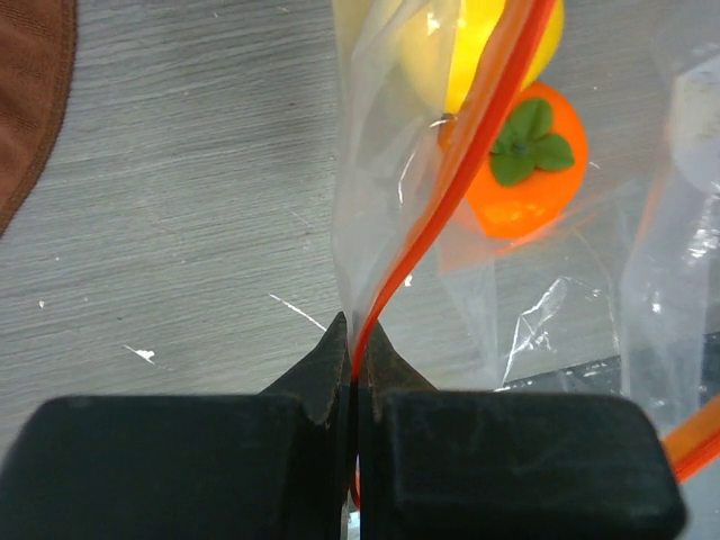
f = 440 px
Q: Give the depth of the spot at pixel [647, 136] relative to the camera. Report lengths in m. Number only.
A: 0.302
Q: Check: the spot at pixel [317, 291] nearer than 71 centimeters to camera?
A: yes
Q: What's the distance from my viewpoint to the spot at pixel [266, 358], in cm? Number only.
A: 32.2
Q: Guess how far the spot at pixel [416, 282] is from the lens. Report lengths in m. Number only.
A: 0.319
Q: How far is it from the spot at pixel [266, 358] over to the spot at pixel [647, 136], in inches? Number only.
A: 12.2
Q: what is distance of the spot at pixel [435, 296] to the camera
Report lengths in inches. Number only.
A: 12.8
